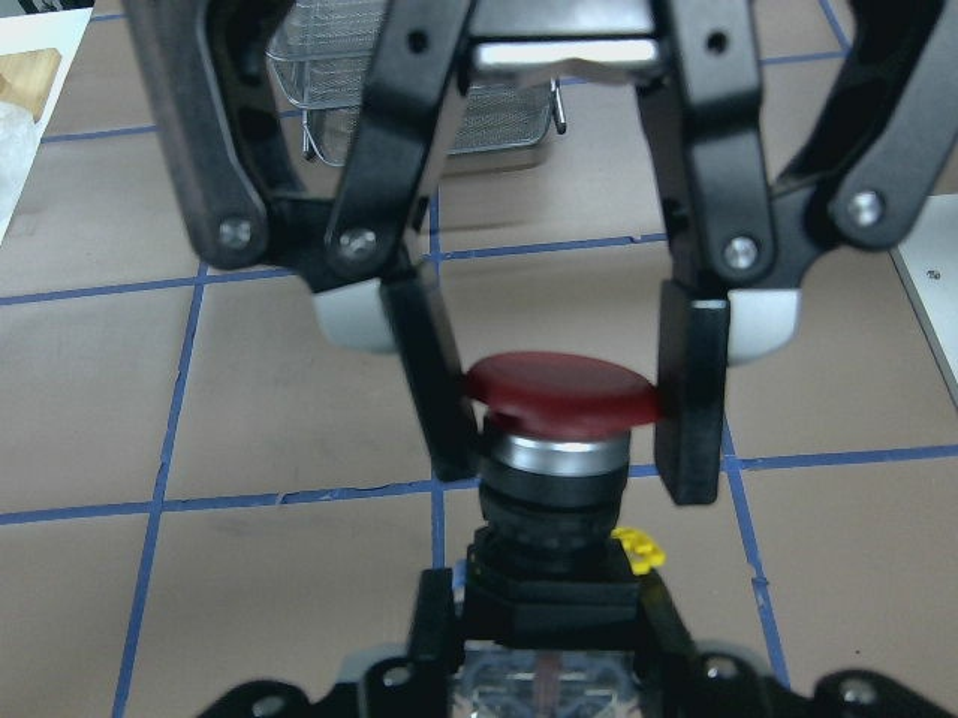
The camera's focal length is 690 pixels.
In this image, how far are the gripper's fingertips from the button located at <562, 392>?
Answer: 6.0 cm
